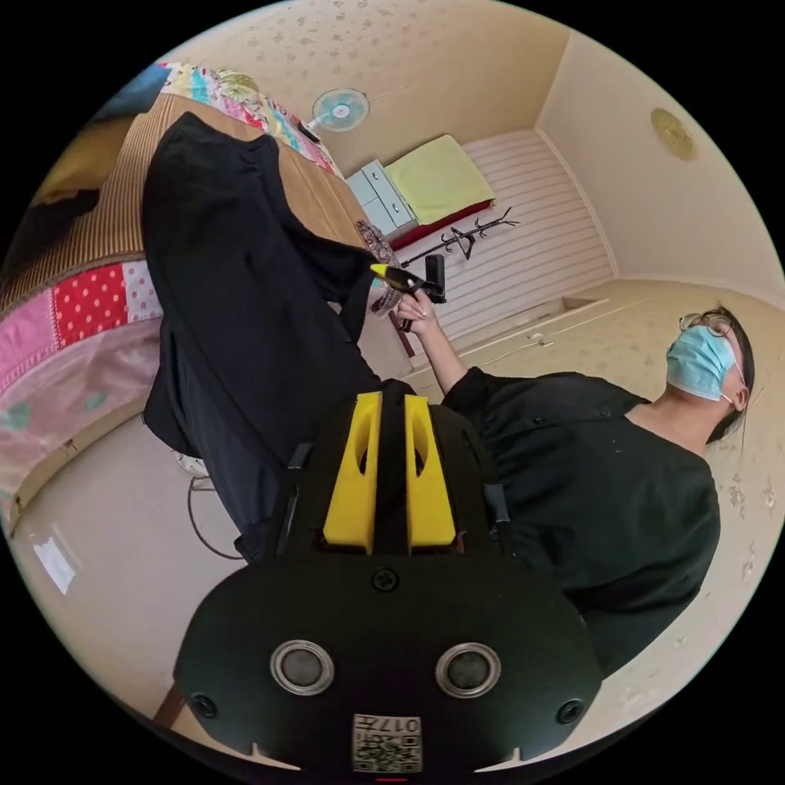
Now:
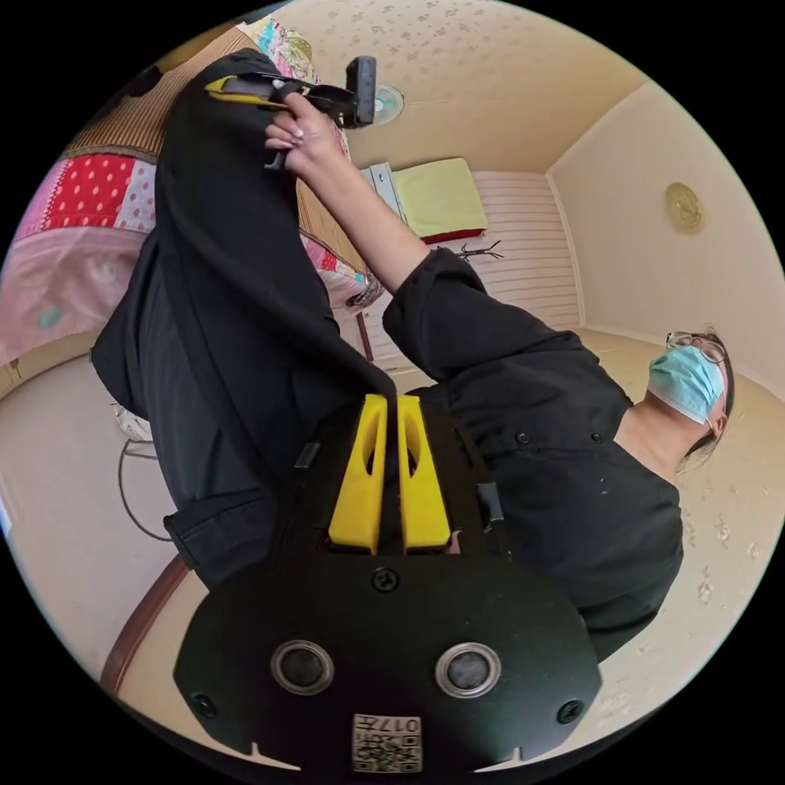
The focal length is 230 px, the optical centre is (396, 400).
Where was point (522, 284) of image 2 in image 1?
[546, 245]
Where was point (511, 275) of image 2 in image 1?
[532, 239]
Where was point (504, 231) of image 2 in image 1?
[513, 196]
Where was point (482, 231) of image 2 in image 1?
[491, 201]
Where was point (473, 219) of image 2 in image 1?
[478, 192]
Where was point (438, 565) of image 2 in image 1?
on the gripper
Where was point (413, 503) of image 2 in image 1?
moved
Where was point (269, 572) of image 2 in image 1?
on the gripper
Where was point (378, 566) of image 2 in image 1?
on the gripper
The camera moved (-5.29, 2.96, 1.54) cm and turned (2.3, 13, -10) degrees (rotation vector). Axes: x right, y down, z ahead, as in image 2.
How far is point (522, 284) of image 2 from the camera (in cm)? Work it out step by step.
Match in image 1: (546, 245)
Lens distortion: too large to triangulate
Estimated depth: about 253.9 cm
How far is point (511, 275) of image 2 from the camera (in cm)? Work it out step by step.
Match in image 1: (532, 239)
Lens distortion: too large to triangulate
Estimated depth: about 249.2 cm
